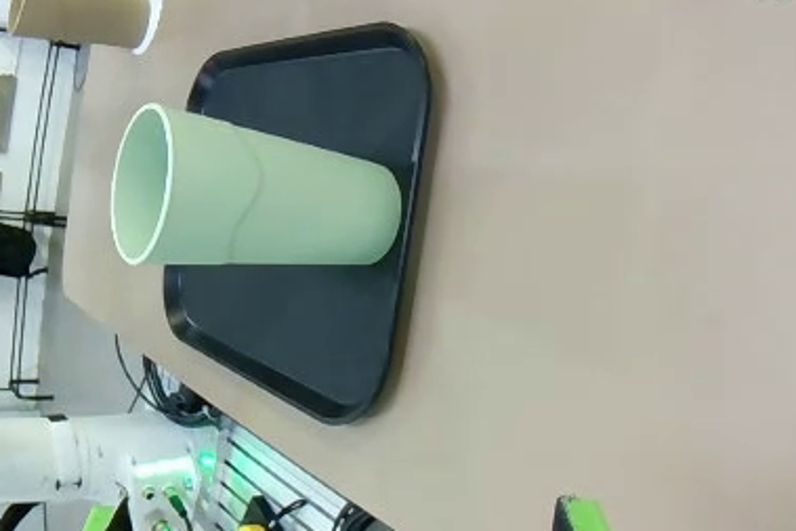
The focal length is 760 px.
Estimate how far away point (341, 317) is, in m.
0.513
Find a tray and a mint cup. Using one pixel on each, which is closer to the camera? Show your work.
Tray: at (305, 330), depth ~ 54.8 cm
Mint cup: at (206, 189), depth ~ 37.6 cm
Depths: 37.6 < 54.8
Closer to the camera: mint cup
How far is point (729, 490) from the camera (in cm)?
28.5
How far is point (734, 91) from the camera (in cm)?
28.8
